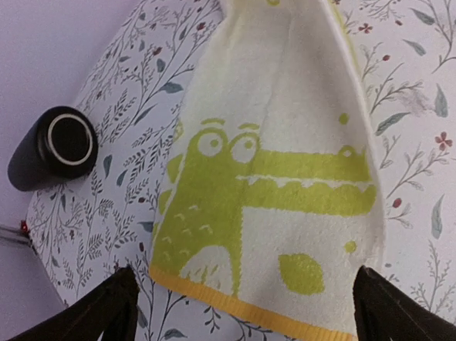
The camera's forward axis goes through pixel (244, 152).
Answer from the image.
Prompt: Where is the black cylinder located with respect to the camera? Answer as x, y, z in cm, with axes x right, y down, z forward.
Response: [-22.3, -0.1, 26.0]

